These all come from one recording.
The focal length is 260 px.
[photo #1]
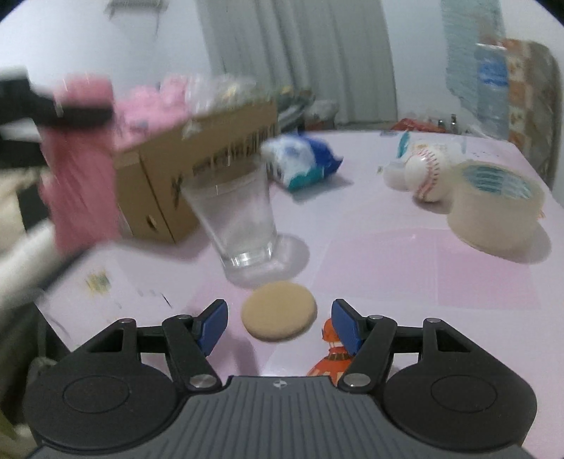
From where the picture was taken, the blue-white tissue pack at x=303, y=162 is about 0.318 m away.
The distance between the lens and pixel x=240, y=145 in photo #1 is 0.368 m.
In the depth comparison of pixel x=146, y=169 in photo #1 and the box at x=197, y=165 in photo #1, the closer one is pixel x=146, y=169 in photo #1.
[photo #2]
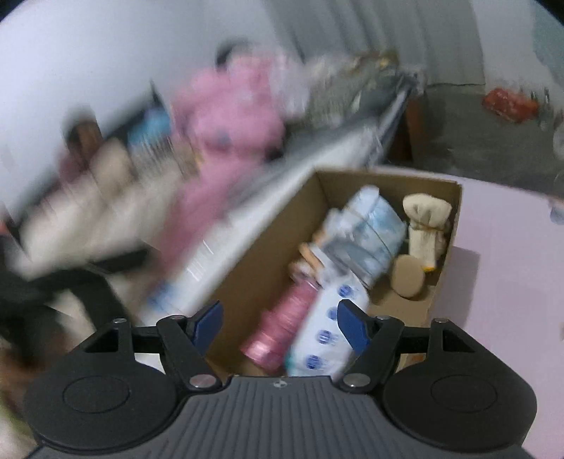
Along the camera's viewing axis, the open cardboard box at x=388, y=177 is 0.302 m out.
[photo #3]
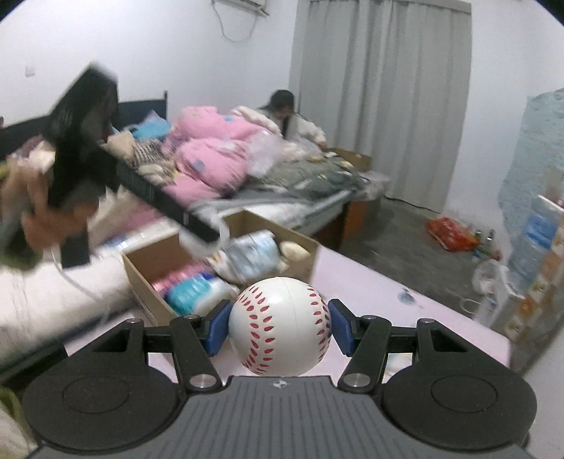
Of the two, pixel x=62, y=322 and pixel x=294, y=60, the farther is pixel x=294, y=60.
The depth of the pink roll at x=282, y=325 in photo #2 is 0.293 m.
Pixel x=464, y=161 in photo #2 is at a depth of 1.084 m.
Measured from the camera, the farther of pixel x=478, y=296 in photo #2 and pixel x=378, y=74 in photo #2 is pixel x=378, y=74 in photo #2.
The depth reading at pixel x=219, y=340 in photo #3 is 0.115 m.
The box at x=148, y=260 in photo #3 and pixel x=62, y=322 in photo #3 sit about 0.209 m from each other.
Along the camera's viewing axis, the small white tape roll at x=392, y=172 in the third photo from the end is 0.284 m out.
